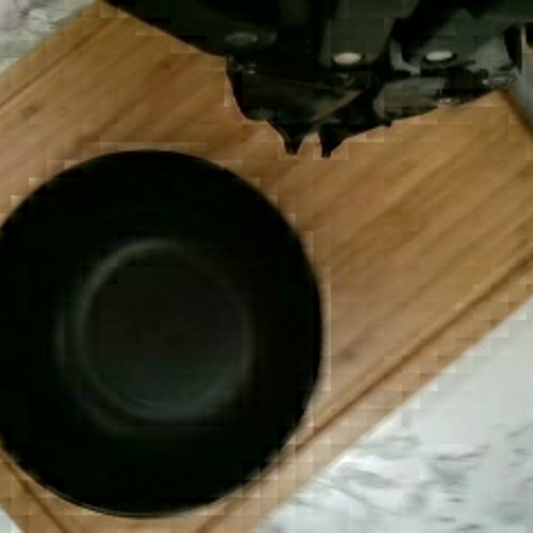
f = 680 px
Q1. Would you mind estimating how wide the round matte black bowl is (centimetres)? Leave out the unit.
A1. 16.8

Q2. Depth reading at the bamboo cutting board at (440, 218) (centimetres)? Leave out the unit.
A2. 37.8

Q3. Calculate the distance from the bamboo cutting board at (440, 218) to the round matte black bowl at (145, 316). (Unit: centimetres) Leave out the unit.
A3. 17.2

